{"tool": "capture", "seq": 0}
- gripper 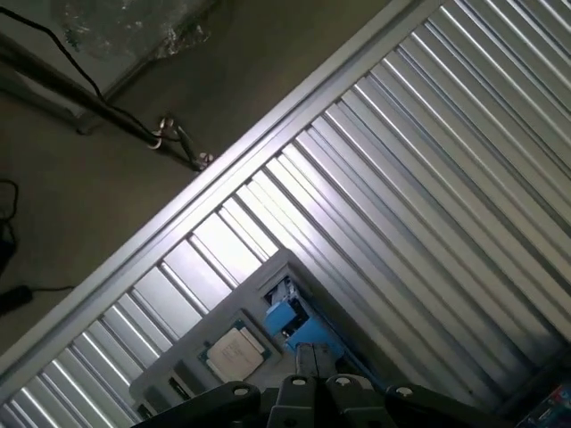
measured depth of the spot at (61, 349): 340 mm
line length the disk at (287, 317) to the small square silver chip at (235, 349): 161 mm
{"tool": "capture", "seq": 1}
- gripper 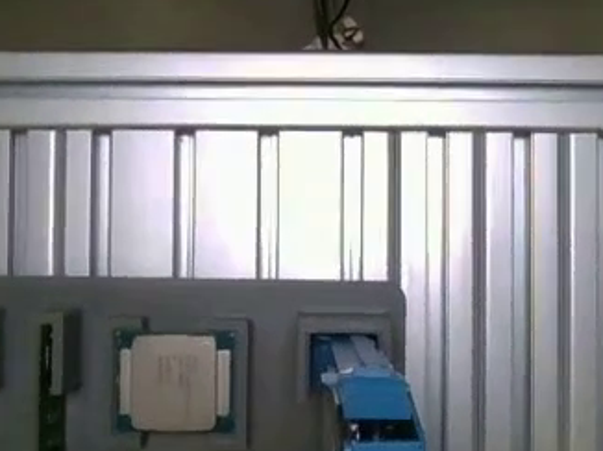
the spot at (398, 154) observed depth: 341 mm
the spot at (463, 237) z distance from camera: 337 mm
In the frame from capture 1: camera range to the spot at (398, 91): 343 mm
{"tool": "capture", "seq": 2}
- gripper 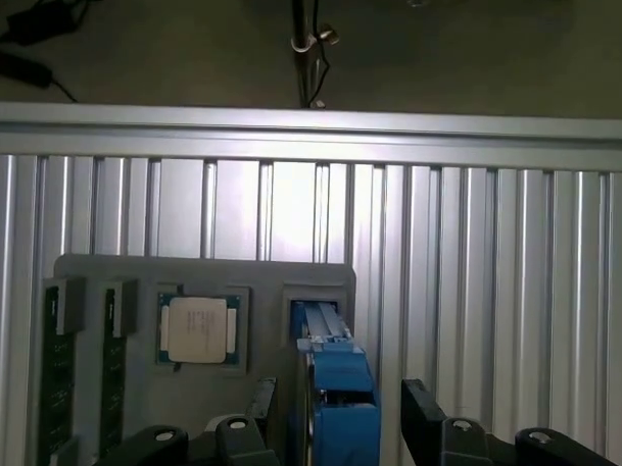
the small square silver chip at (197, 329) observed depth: 255 mm
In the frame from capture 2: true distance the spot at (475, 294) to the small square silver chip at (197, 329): 189 mm
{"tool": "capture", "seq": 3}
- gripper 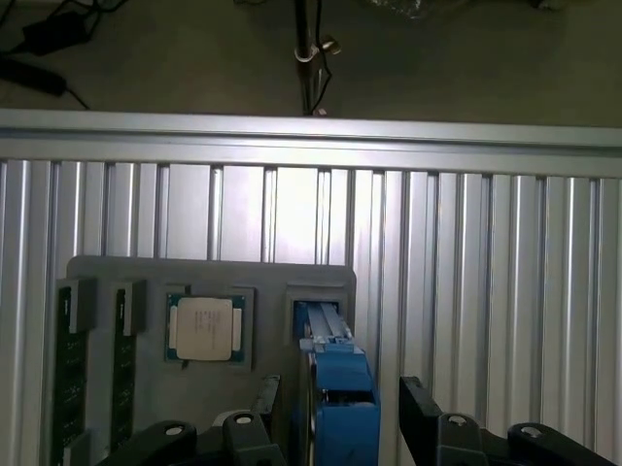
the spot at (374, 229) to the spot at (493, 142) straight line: 109 mm
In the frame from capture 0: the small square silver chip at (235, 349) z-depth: 316 mm
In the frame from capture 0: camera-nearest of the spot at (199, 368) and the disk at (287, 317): the disk at (287, 317)
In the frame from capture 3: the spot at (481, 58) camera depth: 1109 mm
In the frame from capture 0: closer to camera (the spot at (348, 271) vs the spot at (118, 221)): the spot at (348, 271)
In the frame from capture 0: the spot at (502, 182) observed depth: 343 mm
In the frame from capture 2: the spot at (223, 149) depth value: 280 mm
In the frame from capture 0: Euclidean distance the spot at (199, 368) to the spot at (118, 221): 971 mm
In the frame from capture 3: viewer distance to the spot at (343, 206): 279 mm
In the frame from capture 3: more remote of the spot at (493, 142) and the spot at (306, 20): the spot at (306, 20)
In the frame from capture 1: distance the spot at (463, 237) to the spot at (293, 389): 105 mm
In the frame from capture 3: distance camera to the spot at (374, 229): 279 mm
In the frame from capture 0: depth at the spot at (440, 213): 344 mm
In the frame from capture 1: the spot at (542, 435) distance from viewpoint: 330 mm
